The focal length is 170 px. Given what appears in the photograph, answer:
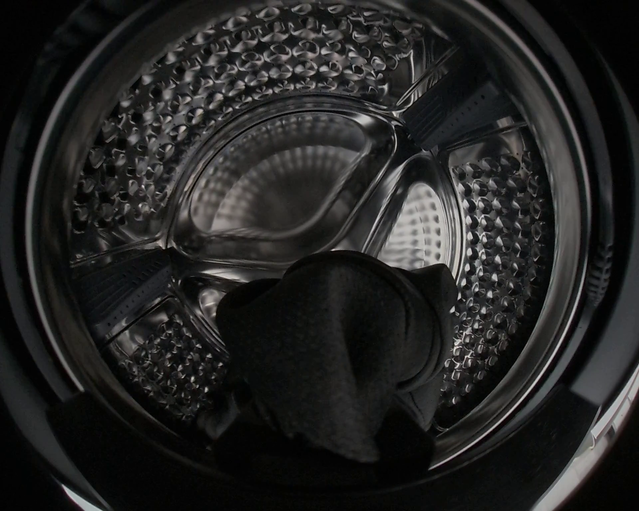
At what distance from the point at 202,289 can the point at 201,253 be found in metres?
0.063

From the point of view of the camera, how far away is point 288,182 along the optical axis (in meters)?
0.169

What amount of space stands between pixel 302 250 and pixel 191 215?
182 millimetres

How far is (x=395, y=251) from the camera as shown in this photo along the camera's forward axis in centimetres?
24.6

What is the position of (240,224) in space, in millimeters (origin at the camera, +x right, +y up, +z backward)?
(-105, 41, -216)

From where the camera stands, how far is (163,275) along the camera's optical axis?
0.615ft

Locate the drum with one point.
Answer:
(167, 120)

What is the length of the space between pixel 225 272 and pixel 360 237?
196 millimetres

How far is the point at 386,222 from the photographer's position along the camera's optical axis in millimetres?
229

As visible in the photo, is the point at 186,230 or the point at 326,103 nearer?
the point at 326,103

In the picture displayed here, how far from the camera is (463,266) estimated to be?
0.250 meters

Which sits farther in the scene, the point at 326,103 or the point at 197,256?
the point at 197,256

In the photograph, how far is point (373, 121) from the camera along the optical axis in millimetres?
193

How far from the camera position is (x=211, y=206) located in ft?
0.737

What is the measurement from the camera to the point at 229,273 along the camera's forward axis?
0.232 meters

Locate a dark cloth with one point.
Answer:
[339, 345]

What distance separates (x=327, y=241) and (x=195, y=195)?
0.205 m

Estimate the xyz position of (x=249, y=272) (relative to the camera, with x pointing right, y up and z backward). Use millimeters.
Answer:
(-94, -23, -225)
